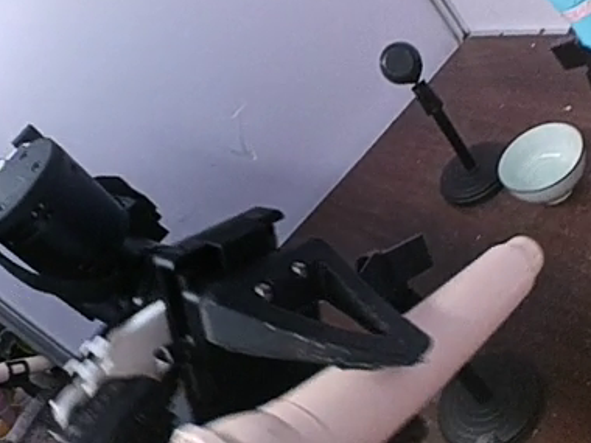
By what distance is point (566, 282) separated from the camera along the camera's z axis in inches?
19.91

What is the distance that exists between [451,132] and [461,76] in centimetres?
30.7

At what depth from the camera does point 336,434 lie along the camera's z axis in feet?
0.491

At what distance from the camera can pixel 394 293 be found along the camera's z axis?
0.366m

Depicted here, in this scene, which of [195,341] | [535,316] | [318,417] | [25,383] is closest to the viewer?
[318,417]

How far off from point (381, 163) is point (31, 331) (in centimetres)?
68.2

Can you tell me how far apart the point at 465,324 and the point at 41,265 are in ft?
0.616

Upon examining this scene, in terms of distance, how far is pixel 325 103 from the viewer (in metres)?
0.976

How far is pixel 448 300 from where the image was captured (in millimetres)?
220

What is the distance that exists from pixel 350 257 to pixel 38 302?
540 mm

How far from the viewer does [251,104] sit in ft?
3.011

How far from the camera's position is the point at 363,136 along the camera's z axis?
1023mm

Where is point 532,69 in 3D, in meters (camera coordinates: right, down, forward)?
(0.393, -0.241, 0.782)

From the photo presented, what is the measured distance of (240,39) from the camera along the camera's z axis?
0.880m

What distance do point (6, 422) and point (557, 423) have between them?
2.995ft

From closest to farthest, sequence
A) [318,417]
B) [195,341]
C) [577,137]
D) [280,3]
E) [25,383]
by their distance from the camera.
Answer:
[318,417] → [195,341] → [577,137] → [25,383] → [280,3]

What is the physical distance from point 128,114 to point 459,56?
63.2 centimetres

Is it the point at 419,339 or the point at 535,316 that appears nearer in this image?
the point at 419,339

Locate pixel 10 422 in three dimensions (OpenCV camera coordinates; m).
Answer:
(-0.531, 0.392, 0.852)

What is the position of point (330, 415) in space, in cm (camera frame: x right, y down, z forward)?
(1.1, 5.9, 15.4)

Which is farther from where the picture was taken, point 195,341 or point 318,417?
point 195,341

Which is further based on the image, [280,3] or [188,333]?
[280,3]

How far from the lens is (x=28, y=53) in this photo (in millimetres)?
735
